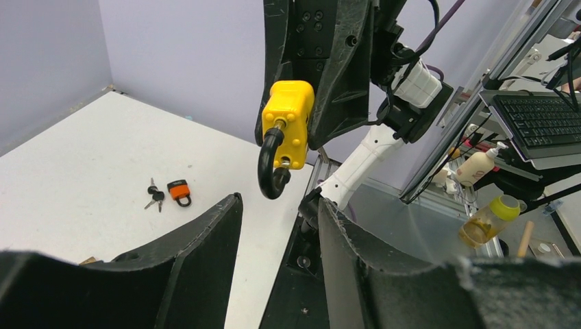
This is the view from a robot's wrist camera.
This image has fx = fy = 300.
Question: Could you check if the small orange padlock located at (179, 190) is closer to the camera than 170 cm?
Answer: Yes

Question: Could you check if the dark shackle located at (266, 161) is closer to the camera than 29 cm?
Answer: Yes

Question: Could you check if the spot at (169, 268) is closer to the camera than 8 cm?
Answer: Yes

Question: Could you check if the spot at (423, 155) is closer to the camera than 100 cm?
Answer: Yes

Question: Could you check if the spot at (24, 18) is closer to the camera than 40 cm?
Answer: No

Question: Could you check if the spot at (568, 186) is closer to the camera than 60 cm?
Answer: No

